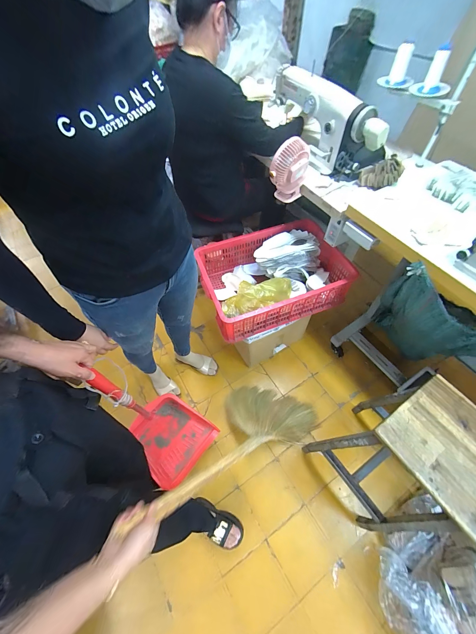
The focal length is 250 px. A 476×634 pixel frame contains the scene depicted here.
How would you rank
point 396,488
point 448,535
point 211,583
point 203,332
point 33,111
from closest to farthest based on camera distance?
point 33,111, point 448,535, point 211,583, point 396,488, point 203,332

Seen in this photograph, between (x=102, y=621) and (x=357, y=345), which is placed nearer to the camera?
(x=102, y=621)

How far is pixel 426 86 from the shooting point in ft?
2.915

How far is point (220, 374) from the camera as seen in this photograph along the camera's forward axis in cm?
134.8

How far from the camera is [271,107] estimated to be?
3.725ft

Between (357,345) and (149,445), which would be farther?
(357,345)

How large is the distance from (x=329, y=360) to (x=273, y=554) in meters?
0.873

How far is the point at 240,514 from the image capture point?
3.318 feet

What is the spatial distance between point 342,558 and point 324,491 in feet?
0.688

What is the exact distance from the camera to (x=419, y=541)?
2.804 feet

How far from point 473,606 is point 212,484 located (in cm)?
85.3

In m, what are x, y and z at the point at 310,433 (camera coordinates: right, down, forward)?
(0.335, 0.544, 1.159)

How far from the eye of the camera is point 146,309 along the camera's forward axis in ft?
2.065

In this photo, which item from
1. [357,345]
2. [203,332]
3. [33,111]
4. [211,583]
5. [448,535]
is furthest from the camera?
[203,332]

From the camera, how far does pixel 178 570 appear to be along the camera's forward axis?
93.7 cm

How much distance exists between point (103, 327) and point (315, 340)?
113.4 centimetres

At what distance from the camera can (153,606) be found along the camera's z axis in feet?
2.900

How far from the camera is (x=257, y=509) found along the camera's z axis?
1.021 meters

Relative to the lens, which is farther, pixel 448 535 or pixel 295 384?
pixel 295 384

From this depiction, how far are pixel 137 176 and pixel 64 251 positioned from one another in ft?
0.618

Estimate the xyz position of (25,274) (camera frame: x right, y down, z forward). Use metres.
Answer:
(-0.402, -0.080, 0.472)

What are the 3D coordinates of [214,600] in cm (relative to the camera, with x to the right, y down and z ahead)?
(-8.5, 101.3, 89.1)

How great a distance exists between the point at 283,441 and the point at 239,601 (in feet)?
1.802
